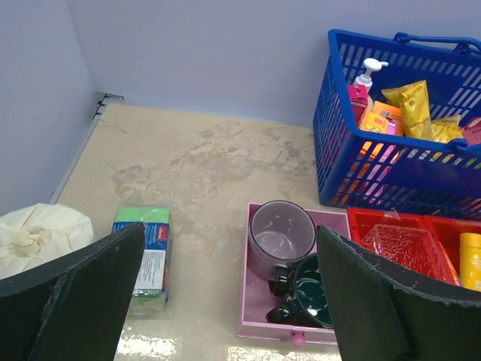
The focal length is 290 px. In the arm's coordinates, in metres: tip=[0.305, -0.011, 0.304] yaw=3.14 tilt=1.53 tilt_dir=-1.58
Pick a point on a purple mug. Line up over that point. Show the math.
Purple mug: pixel (281, 227)
Spot straight below the gripper: (211, 345)
Offset right in the image ≈ 0.094 m
Offset up in the image ≈ 0.153 m
Image right, in the arm's axes = (cos(yaw), sin(yaw)) = (cos(3.14), sin(3.14)) = (-1.000, 0.002)
Image up, in the arm's axes = (-sin(yaw), cos(yaw)) = (-0.002, -1.000)
Move = offset right × image right + offset up × image up = 0.094 × (-1.000, 0.002) + 0.153 × (-0.002, -1.000) = (-0.094, -0.153) m
Target = tip + move = (0.305, -0.011) + (-0.094, -0.153) = (0.211, -0.164) m
Distance to move = √((-0.094)² + (-0.153)²) = 0.180 m
Lined up before the move (within 0.02 m)? 0.180 ≥ 0.02, so no
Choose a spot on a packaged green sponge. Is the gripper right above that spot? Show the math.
Packaged green sponge: pixel (152, 278)
Spot straight below the gripper: (211, 345)
Offset right in the image ≈ -0.076 m
Offset up in the image ≈ 0.059 m
Image right, in the arm's axes = (cos(yaw), sin(yaw)) = (cos(3.14), sin(3.14)) = (-1.000, 0.002)
Image up, in the arm's axes = (-sin(yaw), cos(yaw)) = (-0.002, -1.000)
Move = offset right × image right + offset up × image up = -0.076 × (-1.000, 0.002) + 0.059 × (-0.002, -1.000) = (0.076, -0.059) m
Target = tip + move = (0.305, -0.011) + (0.076, -0.059) = (0.381, -0.070) m
Distance to move = √(0.076² + (-0.059)²) = 0.096 m
Lined up (within 0.02 m)? 0.096 ≥ 0.02, so no
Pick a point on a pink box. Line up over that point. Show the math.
Pink box: pixel (258, 300)
Spot straight below the gripper: (211, 345)
Offset right in the image ≈ 0.061 m
Offset up in the image ≈ 0.057 m
Image right, in the arm's axes = (cos(yaw), sin(yaw)) = (cos(3.14), sin(3.14)) = (-1.000, 0.002)
Image up, in the arm's axes = (-sin(yaw), cos(yaw)) = (-0.002, -1.000)
Move = offset right × image right + offset up × image up = 0.061 × (-1.000, 0.002) + 0.057 × (-0.002, -1.000) = (-0.061, -0.057) m
Target = tip + move = (0.305, -0.011) + (-0.061, -0.057) = (0.244, -0.068) m
Distance to move = √((-0.061)² + (-0.057)²) = 0.083 m
Lined up before the move (within 0.02 m)? 0.083 ≥ 0.02, so no
